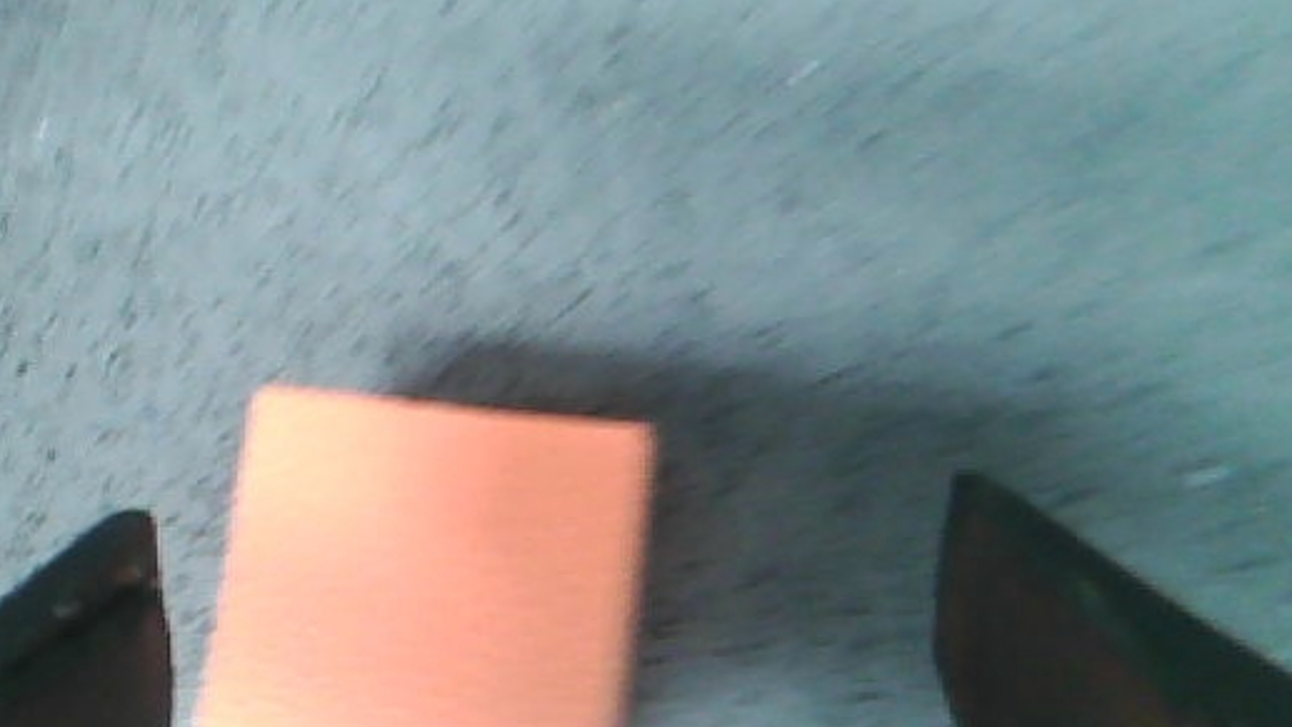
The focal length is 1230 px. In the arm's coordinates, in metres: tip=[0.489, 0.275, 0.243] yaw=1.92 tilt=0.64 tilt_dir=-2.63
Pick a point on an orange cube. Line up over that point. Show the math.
Orange cube: pixel (428, 608)
Where the gripper would land: (610, 588)
Offset right in the image ~ -0.025 m
Offset up in the image ~ -0.002 m
Image right, in the arm's axes = (cos(yaw), sin(yaw)) = (cos(1.92), sin(1.92)) = (-0.342, 0.940)
Image up, in the arm's axes = (-sin(yaw), cos(yaw)) = (-0.940, -0.342)
Move = offset right * image right + offset up * image up = -0.025 * (-0.342, 0.940) + (-0.002) * (-0.940, -0.342) = (0.010, -0.023) m
New position = tip + move = (0.489, 0.275) + (0.010, -0.023) = (0.499, 0.252) m
Length of the move = sqrt(0.010**2 + (-0.023)**2) = 0.025 m
Lined up before the move (within 0.02 m)? 0.025 >= 0.02, so no
